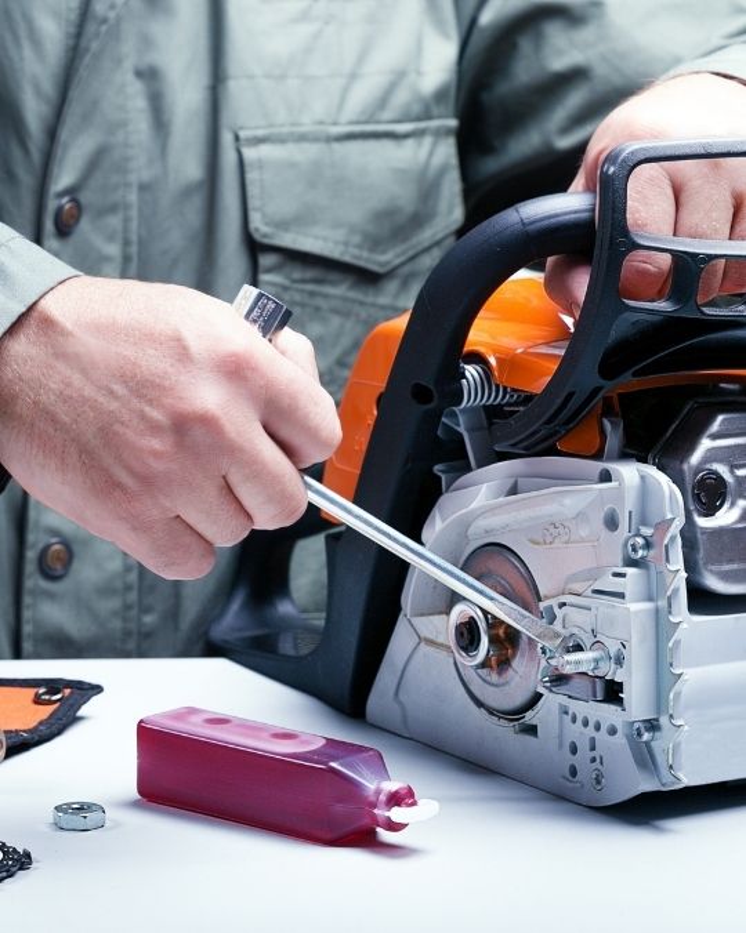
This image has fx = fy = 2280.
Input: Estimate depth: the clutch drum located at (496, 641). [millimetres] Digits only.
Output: 911
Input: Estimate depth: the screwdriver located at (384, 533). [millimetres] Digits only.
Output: 872
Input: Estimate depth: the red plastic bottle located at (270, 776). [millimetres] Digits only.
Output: 848
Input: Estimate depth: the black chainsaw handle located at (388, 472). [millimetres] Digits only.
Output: 970
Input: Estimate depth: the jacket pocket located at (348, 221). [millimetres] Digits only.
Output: 1302
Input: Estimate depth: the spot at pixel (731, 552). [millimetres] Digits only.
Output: 877
